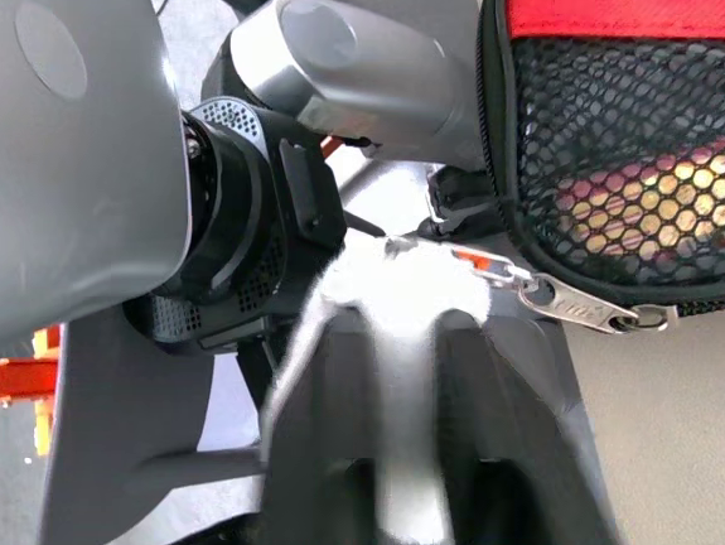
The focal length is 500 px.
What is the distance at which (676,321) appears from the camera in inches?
5.77

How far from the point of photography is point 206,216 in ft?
0.63

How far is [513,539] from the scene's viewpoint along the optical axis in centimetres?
6.1

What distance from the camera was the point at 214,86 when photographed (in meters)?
0.31

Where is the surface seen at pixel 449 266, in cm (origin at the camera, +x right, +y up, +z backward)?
(1.6, 0.1, -9.4)

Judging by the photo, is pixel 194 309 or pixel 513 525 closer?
pixel 513 525

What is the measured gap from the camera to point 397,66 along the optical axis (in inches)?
13.77

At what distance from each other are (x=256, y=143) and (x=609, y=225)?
0.16 m

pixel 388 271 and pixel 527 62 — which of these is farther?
pixel 527 62

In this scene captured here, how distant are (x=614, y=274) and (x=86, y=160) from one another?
5.25 inches

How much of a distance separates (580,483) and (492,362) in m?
0.02

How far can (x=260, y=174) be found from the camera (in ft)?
0.71

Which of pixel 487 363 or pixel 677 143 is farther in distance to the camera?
pixel 677 143

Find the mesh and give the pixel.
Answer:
(631, 188)

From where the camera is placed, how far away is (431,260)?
94 millimetres

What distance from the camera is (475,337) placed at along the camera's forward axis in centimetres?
7.9

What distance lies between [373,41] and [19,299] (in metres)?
0.29

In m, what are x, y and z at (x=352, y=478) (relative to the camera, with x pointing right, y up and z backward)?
(-0.001, -0.025, -0.060)

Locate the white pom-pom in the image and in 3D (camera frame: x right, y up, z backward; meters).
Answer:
(385,269), at (0.004, 0.001, -0.094)
